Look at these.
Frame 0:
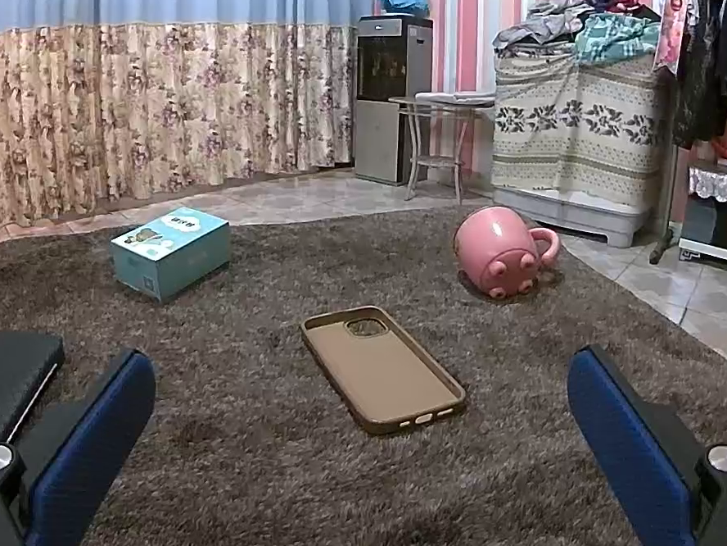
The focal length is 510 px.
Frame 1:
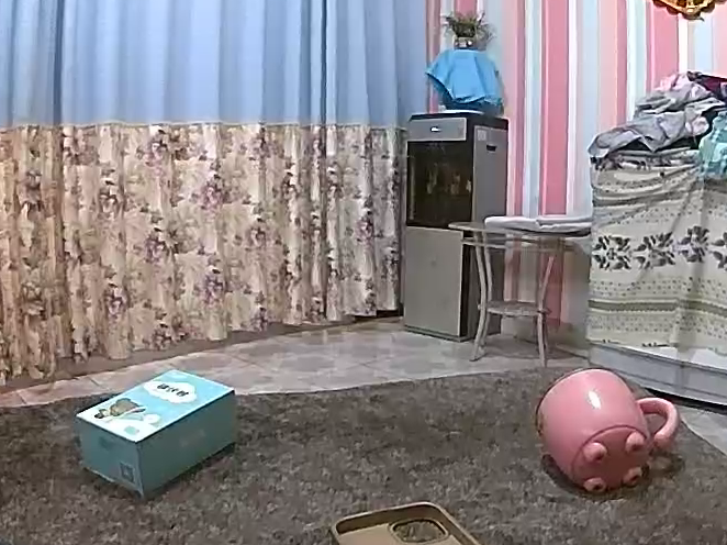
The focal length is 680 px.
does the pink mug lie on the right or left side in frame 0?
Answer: right
